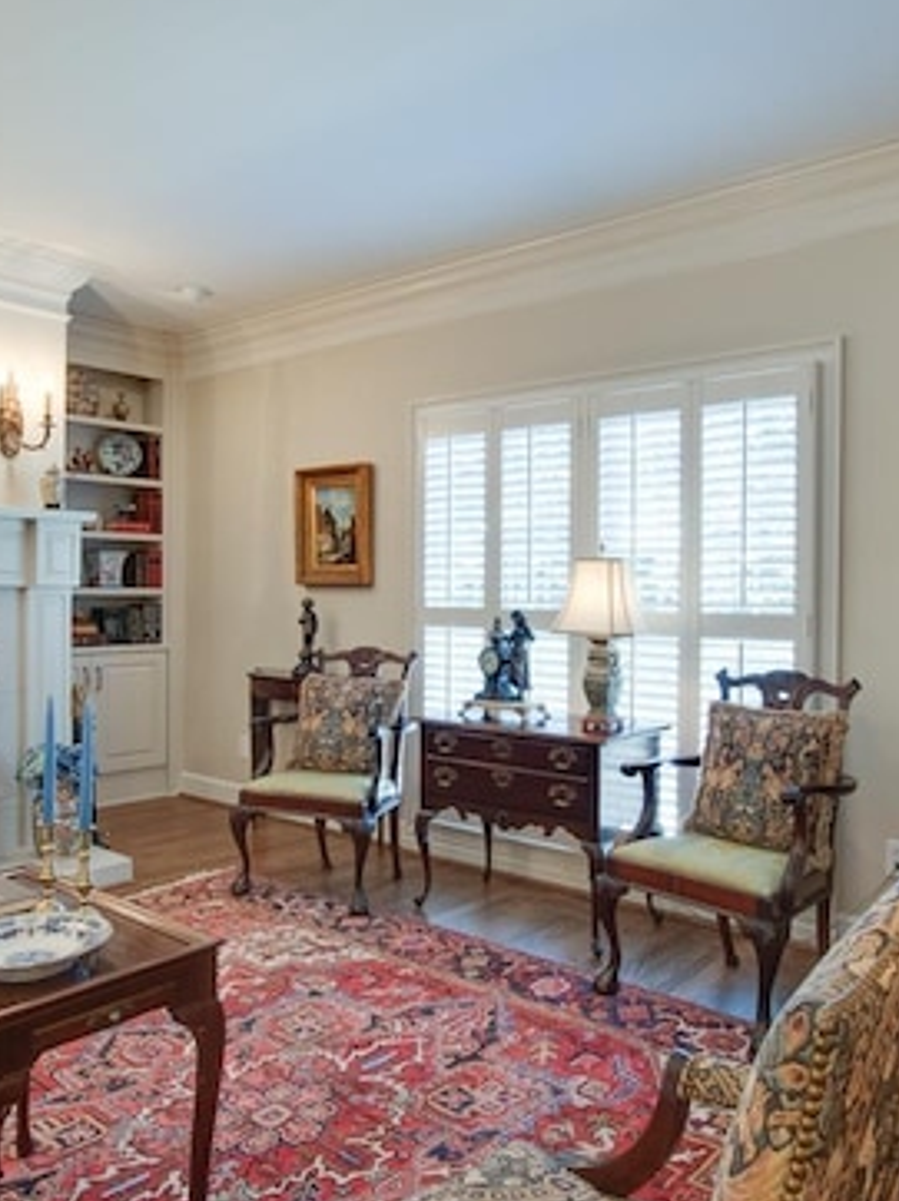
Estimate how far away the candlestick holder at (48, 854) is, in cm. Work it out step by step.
Endpoints: (49, 821), (44, 887)
Real size ~ 14.7 cm
Size in the image = sqrt((49 - 44)**2 + (887 - 821)**2) = 66 px
Focal length ~ 1010 px
Depth = focal length * real size / size in the image = 1010 * 14.7 / 66 = 225.0 cm
